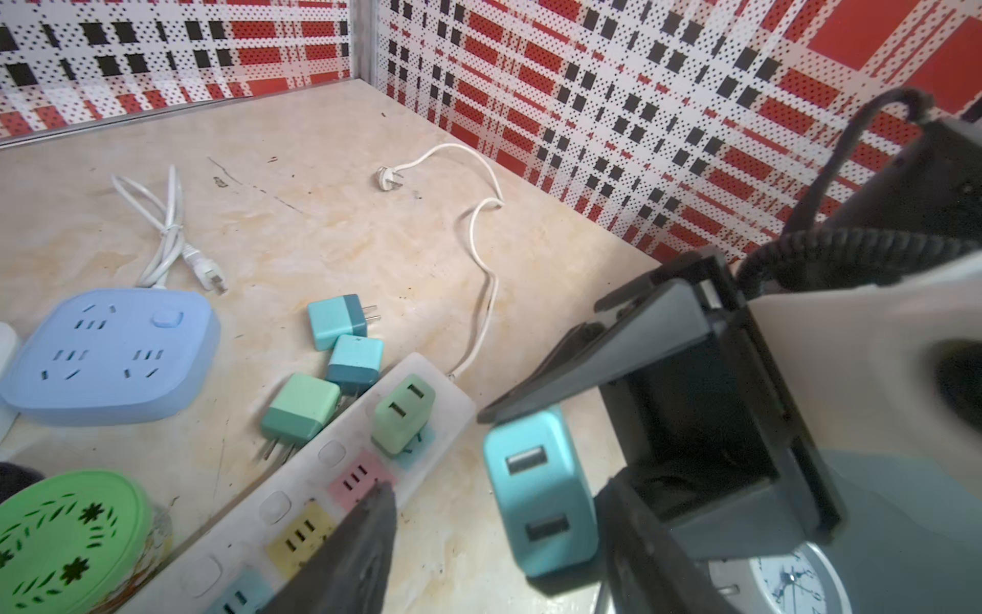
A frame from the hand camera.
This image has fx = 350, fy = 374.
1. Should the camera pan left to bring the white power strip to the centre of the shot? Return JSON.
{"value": "yes"}
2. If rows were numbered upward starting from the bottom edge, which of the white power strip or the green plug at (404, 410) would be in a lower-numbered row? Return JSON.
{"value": "the white power strip"}
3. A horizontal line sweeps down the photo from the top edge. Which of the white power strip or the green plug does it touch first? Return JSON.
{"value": "the green plug"}
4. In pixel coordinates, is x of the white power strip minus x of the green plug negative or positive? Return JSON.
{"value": "negative"}
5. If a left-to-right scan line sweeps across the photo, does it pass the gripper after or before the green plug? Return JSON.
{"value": "after"}
